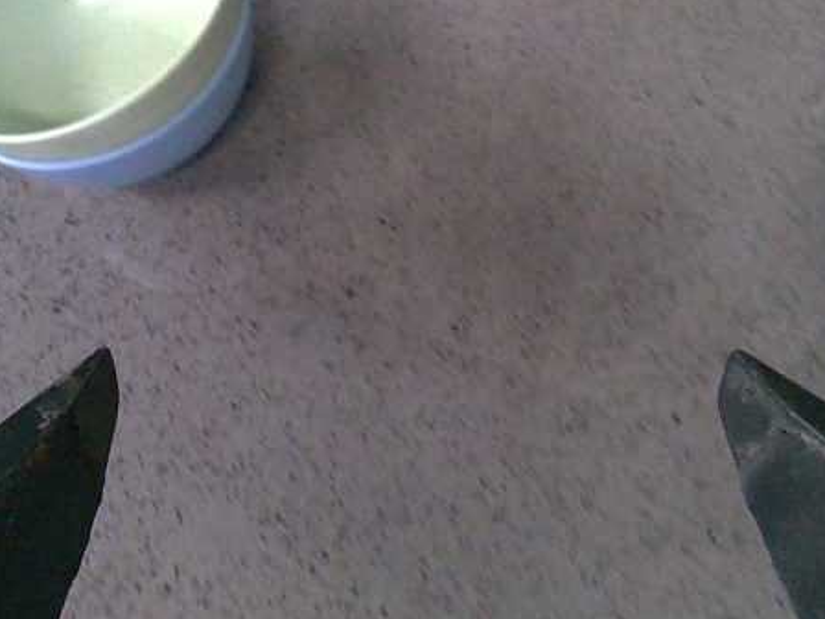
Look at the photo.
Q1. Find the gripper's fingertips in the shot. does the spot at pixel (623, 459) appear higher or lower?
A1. lower

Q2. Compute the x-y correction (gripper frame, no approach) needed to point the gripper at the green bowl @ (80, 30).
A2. 5.3 inches left / 1.2 inches down

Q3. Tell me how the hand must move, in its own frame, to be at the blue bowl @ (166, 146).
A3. 3.0 inches left / 2.0 inches down / 7.0 inches forward

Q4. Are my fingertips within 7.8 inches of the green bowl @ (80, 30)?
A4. no

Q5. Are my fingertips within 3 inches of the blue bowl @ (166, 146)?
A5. no

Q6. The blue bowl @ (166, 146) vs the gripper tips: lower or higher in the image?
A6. higher

